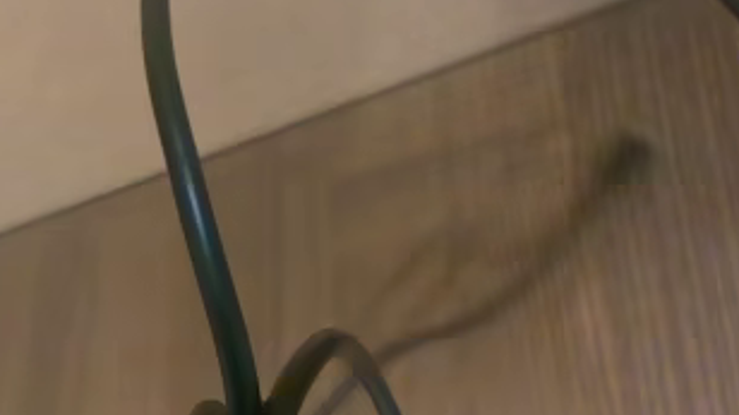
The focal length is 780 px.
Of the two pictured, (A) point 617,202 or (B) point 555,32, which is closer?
(A) point 617,202

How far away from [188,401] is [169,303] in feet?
0.163

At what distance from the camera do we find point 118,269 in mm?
393

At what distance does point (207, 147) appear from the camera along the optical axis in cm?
37.3

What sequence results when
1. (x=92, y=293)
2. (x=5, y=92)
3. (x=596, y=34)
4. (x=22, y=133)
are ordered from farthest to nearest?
(x=92, y=293) → (x=22, y=133) → (x=5, y=92) → (x=596, y=34)

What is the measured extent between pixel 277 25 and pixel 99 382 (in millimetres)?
204

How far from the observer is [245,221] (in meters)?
0.354

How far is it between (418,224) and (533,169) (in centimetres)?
4.8

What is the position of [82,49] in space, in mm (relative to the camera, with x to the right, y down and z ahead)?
(-113, -63, 292)

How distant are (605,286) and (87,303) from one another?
262mm

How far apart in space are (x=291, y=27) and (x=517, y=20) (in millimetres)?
83

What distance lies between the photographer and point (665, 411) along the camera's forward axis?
243 mm

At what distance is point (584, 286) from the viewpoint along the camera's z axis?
26.6 centimetres

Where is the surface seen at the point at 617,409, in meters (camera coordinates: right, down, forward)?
(0.072, 0.060, 0.250)

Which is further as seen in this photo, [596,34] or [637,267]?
[596,34]

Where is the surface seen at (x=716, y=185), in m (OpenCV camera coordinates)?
(0.103, -0.007, 0.254)

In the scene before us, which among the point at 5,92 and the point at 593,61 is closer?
the point at 593,61

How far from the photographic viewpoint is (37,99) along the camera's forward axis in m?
0.324

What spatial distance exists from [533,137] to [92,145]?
208 mm

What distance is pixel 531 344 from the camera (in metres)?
0.270

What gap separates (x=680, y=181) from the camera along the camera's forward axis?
0.261m

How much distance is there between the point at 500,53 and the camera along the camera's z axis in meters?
0.310

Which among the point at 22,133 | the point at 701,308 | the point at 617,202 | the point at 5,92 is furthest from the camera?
the point at 22,133
